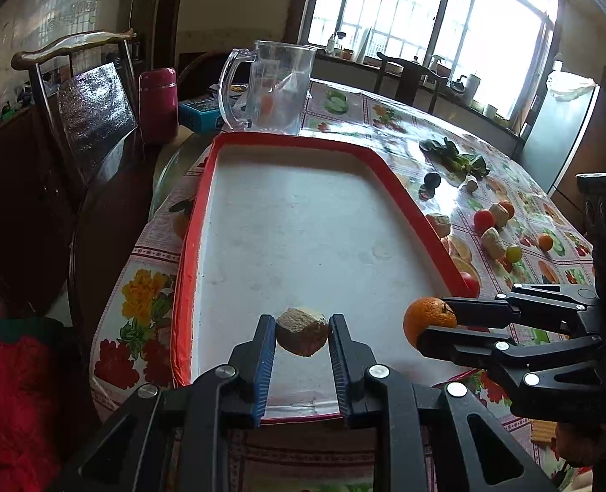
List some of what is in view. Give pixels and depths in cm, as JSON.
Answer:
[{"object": "red tray", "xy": [189, 248], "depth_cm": 16.1}]

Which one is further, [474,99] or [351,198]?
[474,99]

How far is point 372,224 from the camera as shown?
0.26 metres

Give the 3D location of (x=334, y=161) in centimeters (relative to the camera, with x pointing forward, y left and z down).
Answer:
(33.0, -4.1, -11.3)

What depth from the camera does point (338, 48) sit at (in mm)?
1320

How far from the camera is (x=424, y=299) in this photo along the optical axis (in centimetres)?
14.5

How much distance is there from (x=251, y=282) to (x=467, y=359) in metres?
0.15

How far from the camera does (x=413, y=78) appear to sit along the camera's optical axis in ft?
4.00

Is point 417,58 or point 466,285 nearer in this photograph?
point 466,285

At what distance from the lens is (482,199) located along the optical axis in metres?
0.39

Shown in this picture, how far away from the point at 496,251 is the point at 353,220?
0.619 ft

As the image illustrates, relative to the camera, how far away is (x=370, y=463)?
10.6 cm

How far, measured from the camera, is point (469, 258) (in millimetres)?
258

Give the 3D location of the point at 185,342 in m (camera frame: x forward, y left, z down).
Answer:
(0.122, 0.063, 0.051)

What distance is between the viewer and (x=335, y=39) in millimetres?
1282

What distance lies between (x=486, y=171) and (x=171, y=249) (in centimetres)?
60.4

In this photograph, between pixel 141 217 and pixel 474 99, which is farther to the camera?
pixel 474 99

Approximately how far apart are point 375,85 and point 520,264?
1.42m
